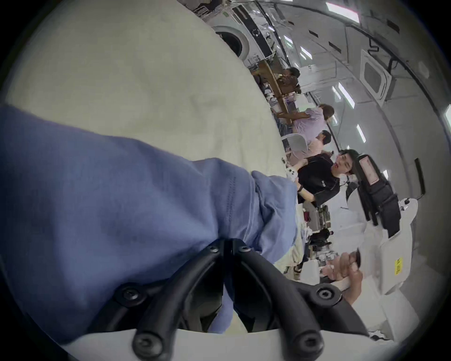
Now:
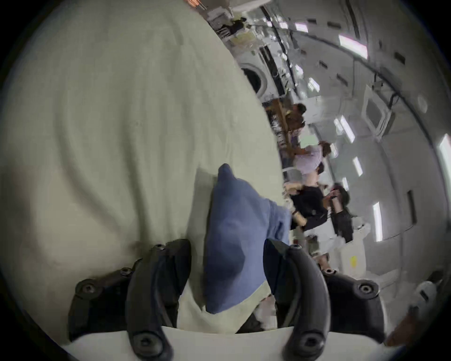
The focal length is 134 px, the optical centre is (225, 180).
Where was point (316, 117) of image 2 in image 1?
[312, 86]
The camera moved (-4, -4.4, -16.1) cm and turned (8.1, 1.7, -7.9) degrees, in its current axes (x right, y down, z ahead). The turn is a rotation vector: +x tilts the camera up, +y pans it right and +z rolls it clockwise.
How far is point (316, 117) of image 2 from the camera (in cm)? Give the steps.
In image 1: (312, 86)
Lens distortion: too large to triangulate
Estimated depth ≈ 527.5 cm
